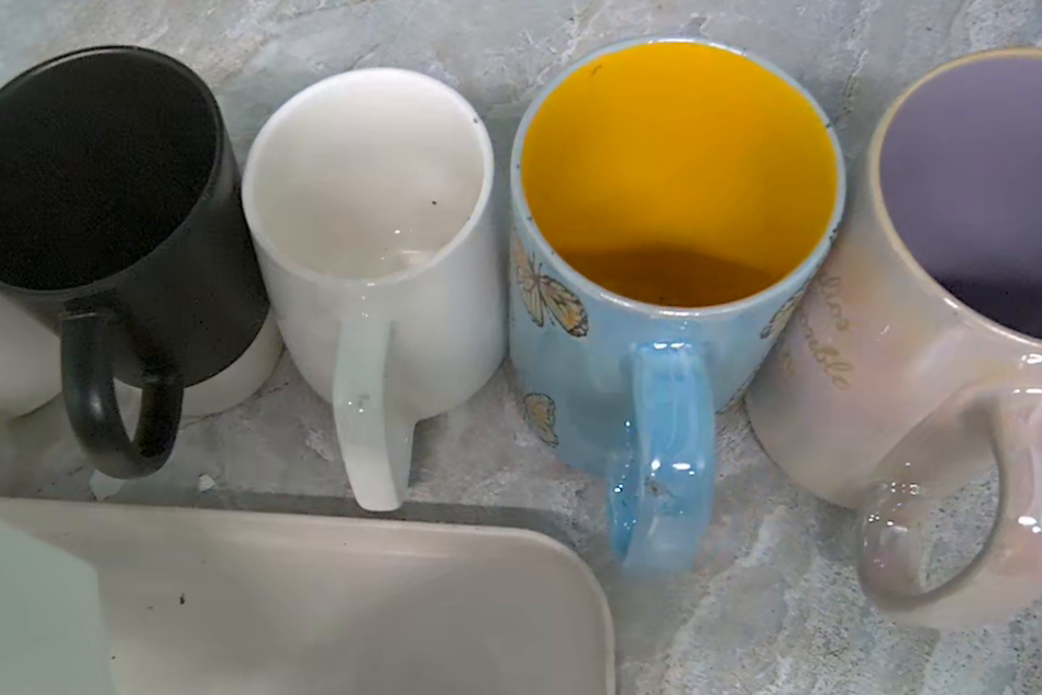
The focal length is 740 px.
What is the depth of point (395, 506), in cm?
25.8
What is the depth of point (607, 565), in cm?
27.1
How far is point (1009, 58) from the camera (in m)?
0.195
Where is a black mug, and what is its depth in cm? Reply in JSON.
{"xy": [92, 188], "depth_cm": 27.2}
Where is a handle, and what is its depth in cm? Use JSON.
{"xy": [1030, 417], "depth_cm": 17.3}
